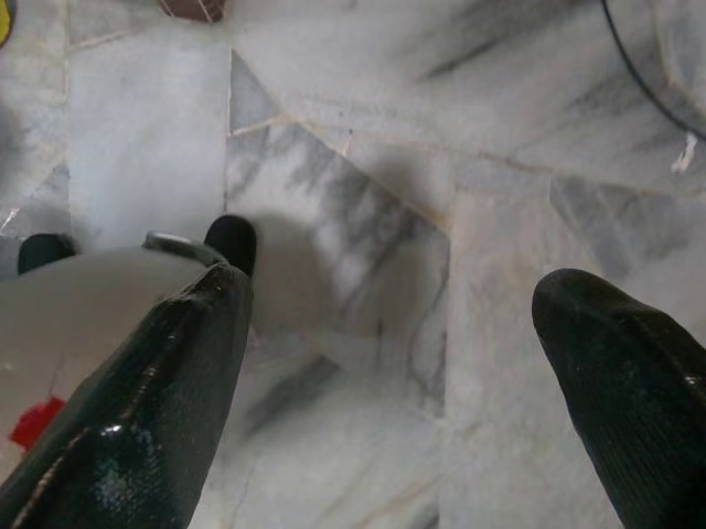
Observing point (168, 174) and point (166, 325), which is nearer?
point (166, 325)

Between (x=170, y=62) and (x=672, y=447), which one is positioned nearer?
(x=672, y=447)

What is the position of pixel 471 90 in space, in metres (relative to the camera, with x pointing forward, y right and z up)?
(0.611, 0.162, 0.232)

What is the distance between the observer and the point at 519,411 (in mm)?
662

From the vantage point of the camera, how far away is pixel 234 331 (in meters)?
0.091

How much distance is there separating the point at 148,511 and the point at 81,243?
64.4 centimetres

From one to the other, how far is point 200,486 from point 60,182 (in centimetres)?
65.1

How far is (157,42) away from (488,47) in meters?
0.441

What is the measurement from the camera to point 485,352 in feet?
2.137

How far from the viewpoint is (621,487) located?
2.81 inches

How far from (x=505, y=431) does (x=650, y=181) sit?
0.415 metres

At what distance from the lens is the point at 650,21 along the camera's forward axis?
607 mm

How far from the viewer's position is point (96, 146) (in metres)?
0.596

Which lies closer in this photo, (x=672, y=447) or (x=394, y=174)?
(x=672, y=447)

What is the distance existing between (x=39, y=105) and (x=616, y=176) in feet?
2.587

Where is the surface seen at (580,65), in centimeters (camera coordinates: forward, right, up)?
(61.1, 31.2, 26.7)

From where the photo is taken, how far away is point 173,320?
0.071m

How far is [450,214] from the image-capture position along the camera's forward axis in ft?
2.067

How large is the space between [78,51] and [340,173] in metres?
0.376

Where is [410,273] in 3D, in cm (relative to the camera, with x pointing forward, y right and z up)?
(63.5, 8.2, -1.9)

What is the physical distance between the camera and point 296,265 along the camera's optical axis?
62.6 cm
